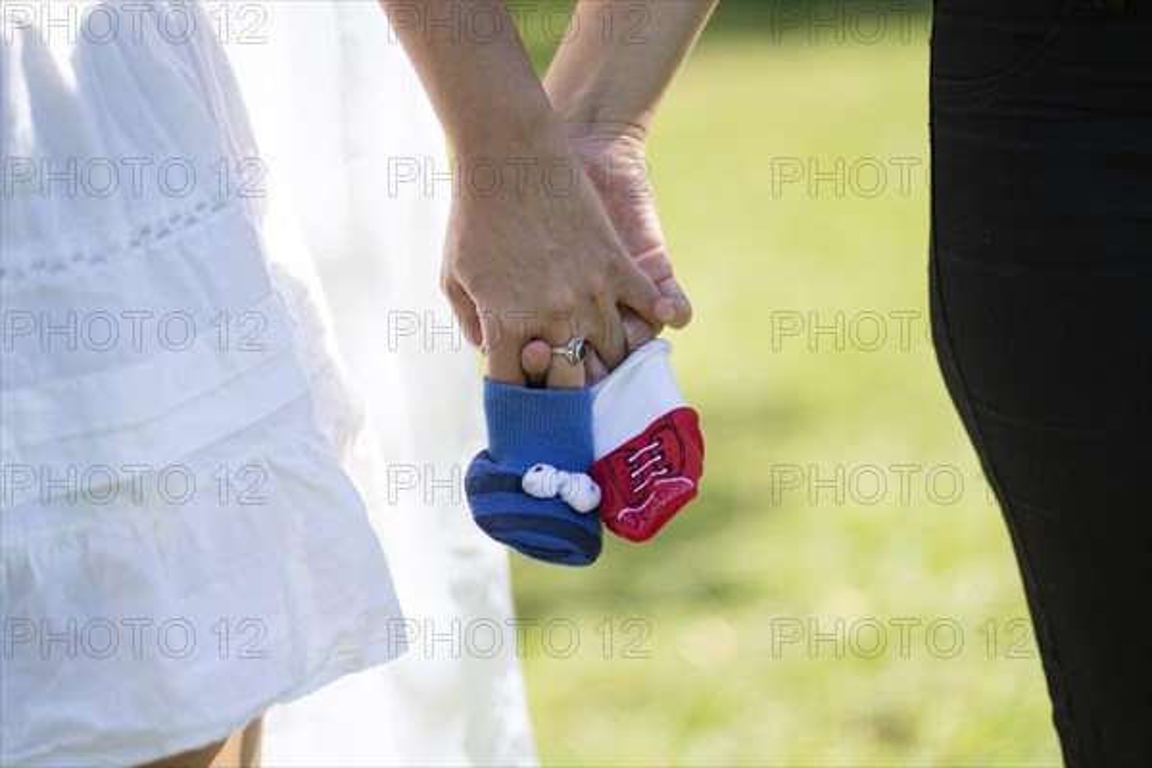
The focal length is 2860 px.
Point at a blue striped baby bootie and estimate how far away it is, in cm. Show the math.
Position in the image: (542, 459)
Opposite edges: (521, 386), (550, 561)
Span in the image = √((550 - 521)² + (561 - 386)²) = 177 px
Physical span ≈ 8.2 cm
Distance from the camera = focal length · physical span / span in the image = 2860 · 8.2 / 177 = 132.5 cm
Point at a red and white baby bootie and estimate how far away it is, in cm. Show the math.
Position in the image: (644, 444)
Opposite edges: (644, 540), (646, 344)
Span in the image = √((646 - 644)² + (540 - 344)²) = 196 px
Physical span ≈ 9.2 cm
Distance from the camera = focal length · physical span / span in the image = 2860 · 9.2 / 196 = 134.2 cm
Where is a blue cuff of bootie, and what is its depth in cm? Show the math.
Position in the image: (538, 427)
Opposite edges: (484, 411), (590, 440)
Span in the image = √((590 - 484)² + (440 - 411)²) = 110 px
Physical span ≈ 5.1 cm
Distance from the camera = focal length · physical span / span in the image = 2860 · 5.1 / 110 = 132.6 cm
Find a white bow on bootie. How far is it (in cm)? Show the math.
Position in the image: (563, 486)
Opposite edges: (525, 475), (600, 498)
Span in the image = √((600 - 525)² + (498 - 475)²) = 78 px
Physical span ≈ 3.6 cm
Distance from the camera = focal length · physical span / span in the image = 2860 · 3.6 / 78 = 132.0 cm
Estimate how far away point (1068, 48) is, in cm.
123.9
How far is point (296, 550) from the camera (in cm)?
125.5
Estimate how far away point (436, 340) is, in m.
1.612
